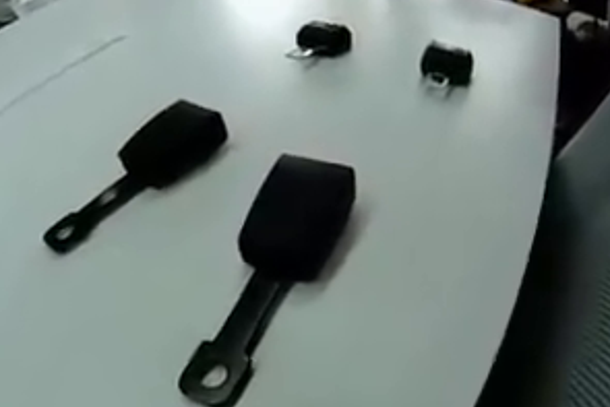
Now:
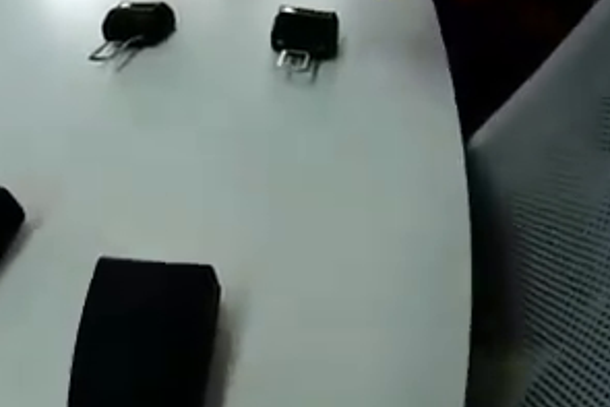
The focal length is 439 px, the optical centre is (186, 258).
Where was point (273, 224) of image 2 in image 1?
[399, 173]
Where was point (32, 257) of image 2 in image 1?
[226, 166]
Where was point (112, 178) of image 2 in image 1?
[293, 130]
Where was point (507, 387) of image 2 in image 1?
[553, 317]
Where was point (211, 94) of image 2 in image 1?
[371, 93]
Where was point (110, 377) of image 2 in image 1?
[276, 215]
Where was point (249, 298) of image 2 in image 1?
[376, 206]
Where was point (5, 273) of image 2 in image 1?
[206, 170]
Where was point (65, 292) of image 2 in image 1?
[248, 185]
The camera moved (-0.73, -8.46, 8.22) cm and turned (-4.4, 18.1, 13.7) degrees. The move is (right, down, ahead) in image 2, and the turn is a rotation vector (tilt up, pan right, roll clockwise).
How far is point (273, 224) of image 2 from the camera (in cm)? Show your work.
In image 1: (399, 173)
Lens distortion: too large to triangulate
Estimated depth ≈ 21.0 cm
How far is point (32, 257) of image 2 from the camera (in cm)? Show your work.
In image 1: (226, 166)
Lens distortion: too large to triangulate
Estimated depth ≈ 21.3 cm
